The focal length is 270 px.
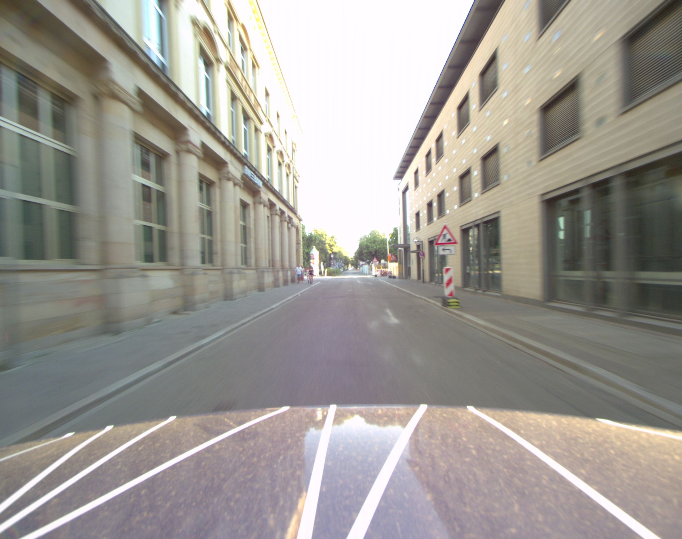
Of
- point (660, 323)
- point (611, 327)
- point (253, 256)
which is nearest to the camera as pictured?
point (660, 323)

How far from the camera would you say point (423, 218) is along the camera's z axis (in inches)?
843

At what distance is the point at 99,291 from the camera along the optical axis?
607 centimetres

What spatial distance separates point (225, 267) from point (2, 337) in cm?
848

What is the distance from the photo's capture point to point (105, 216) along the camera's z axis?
20.2 feet

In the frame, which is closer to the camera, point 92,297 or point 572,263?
point 92,297

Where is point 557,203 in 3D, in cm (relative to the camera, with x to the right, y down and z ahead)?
(615, -188, 784)

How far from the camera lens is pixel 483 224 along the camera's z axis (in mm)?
11831

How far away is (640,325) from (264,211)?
17.0 metres

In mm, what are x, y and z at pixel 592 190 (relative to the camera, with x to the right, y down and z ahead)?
(6018, -1884, 6627)

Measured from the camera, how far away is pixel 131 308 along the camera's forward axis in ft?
21.2

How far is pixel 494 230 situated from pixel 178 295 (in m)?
12.7

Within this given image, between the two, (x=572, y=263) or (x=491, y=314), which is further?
(x=572, y=263)

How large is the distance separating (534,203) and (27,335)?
12674mm

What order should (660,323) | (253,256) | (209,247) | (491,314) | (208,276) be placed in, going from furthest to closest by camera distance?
(253,256)
(209,247)
(208,276)
(491,314)
(660,323)

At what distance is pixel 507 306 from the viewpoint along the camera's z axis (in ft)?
31.4

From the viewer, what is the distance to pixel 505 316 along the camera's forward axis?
8.05m

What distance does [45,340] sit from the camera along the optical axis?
490 centimetres

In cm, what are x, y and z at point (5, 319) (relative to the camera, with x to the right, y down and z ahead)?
(-493, 73, 377)

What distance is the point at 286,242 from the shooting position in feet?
75.8

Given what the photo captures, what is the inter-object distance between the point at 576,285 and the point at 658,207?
2.75 metres

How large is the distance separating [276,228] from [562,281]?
17.1 m

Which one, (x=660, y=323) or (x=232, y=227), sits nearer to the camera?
(x=660, y=323)
